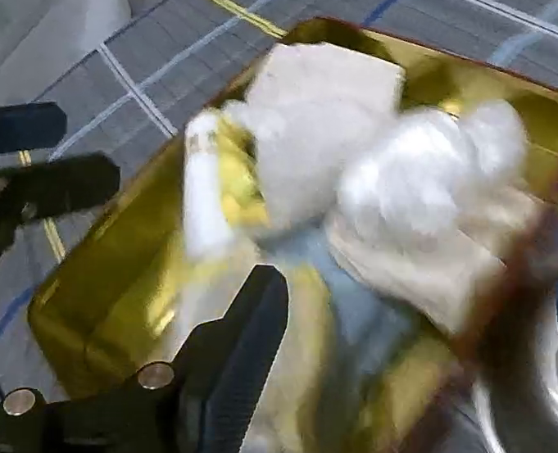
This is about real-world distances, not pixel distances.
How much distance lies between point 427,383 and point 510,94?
139 millimetres

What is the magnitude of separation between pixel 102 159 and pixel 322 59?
0.135m

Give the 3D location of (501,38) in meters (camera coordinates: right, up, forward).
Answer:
(0.136, 0.117, 0.278)

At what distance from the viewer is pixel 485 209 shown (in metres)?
0.167

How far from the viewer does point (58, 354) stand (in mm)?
229

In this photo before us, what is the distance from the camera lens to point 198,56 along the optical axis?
1.230 feet

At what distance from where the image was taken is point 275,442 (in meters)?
0.156

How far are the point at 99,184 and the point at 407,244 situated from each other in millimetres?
108

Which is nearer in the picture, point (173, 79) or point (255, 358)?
point (255, 358)

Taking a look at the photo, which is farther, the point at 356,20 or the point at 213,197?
the point at 356,20

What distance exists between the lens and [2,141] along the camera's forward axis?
0.183 m

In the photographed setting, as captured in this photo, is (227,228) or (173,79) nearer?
(227,228)

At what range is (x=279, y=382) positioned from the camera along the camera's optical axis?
0.519ft

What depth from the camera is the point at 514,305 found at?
175 millimetres

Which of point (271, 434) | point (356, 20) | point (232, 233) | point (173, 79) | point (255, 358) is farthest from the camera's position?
point (173, 79)

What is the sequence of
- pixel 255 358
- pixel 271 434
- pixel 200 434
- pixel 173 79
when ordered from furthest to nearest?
pixel 173 79 > pixel 271 434 > pixel 255 358 > pixel 200 434

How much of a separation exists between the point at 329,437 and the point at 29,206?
127mm

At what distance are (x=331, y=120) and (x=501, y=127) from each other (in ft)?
0.218

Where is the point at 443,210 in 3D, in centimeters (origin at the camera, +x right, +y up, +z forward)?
(5.7, 0.5, 16.8)

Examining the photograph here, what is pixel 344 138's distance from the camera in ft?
0.620

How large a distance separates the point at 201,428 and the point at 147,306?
0.644 feet

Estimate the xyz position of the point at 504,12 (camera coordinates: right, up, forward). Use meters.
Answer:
(0.146, 0.142, 0.289)

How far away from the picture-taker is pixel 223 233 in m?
0.220
